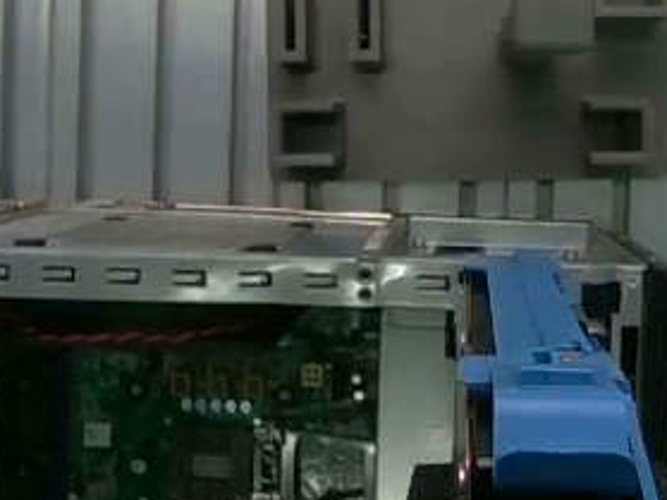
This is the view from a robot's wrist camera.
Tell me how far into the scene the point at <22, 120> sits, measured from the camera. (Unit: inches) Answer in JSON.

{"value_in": 20.3}

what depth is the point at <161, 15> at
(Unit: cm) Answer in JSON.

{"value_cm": 50.0}

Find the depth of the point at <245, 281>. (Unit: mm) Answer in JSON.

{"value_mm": 330}

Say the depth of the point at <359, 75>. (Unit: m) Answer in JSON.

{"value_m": 0.479}

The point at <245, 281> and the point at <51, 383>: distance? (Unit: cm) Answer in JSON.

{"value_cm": 20.0}

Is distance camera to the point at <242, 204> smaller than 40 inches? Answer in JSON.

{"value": true}

